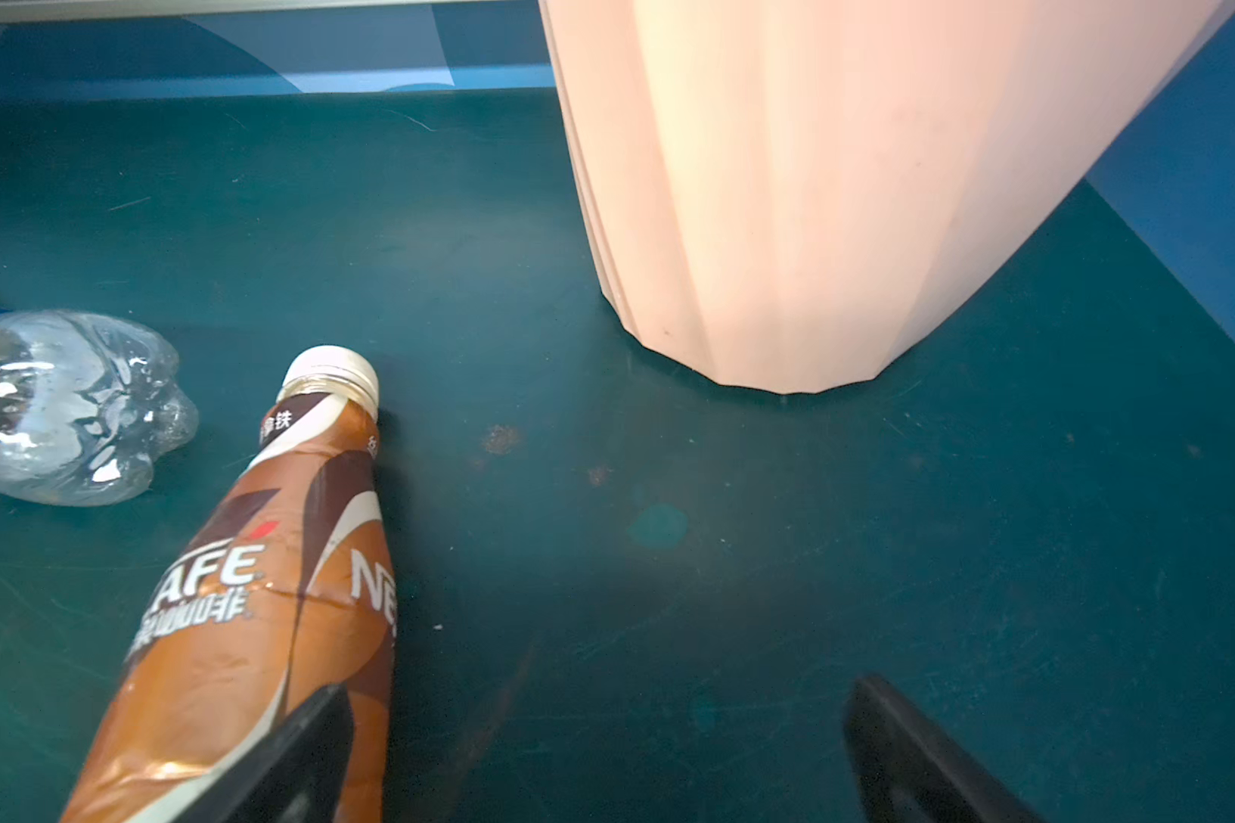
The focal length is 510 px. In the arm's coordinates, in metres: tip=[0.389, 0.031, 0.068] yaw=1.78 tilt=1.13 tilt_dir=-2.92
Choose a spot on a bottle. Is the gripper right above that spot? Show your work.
Bottle: pixel (44, 405)
Spot straight below the gripper: (583, 751)
Gap right in the image: about -0.163 m
Gap up in the image: about 0.084 m
Image right, in the arm's axes = (cos(yaw), sin(yaw)) = (cos(1.78), sin(1.78)) = (-0.208, 0.978)
Image up, in the arm's axes = (-sin(yaw), cos(yaw)) = (-0.978, -0.208)
Move = gap right * image right + gap up * image up = -0.163 * (-0.208, 0.978) + 0.084 * (-0.978, -0.208) = (-0.048, -0.177) m
Target = tip + move = (0.389, 0.031) + (-0.048, -0.177) = (0.341, -0.146) m
Distance to move = sqrt((-0.048)^2 + (-0.177)^2) = 0.183 m
Lined up (within 0.02 m)? 0.183 >= 0.02, so no
